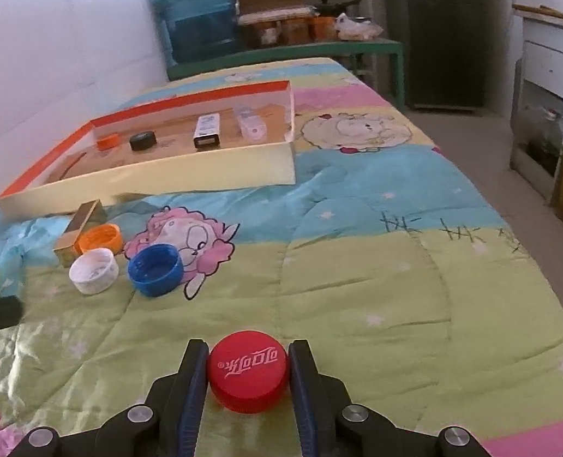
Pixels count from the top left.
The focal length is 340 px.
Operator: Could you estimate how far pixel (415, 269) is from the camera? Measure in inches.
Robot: roughly 6.4 inches
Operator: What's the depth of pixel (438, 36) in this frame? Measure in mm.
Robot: roughly 1673 millimeters
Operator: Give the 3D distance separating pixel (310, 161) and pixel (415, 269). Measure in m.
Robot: roughly 0.140 meters
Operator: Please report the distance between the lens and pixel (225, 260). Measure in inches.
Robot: roughly 7.2 inches
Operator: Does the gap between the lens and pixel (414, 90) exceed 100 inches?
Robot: no
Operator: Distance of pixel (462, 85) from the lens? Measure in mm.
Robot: roughly 1855 millimeters
